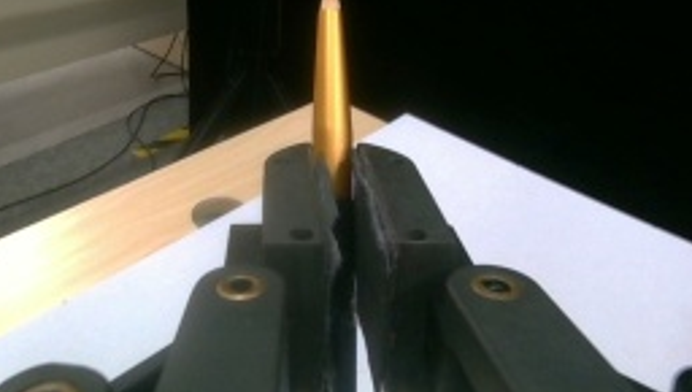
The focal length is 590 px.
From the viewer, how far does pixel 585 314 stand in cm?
42.4

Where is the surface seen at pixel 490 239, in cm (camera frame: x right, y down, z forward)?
(11.1, 3.3, 47.8)

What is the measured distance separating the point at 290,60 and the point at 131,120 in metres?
0.692

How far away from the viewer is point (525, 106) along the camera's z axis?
3.668ft

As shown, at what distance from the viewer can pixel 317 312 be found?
0.081 meters

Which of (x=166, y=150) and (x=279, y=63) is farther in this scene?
(x=166, y=150)

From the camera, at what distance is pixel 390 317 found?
82mm

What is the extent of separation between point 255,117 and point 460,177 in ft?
3.666

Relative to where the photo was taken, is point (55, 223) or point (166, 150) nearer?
point (55, 223)

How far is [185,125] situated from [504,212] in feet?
5.241

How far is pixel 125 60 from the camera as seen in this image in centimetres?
201.0

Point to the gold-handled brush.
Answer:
(328, 77)

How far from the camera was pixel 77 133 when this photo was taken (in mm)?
1770

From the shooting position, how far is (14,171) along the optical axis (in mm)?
1558

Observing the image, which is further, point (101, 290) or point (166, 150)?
point (166, 150)

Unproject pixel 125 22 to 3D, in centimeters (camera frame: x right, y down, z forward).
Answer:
(-65.3, -51.2, 164.7)

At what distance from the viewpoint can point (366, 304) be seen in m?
0.090

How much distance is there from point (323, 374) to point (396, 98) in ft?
4.162
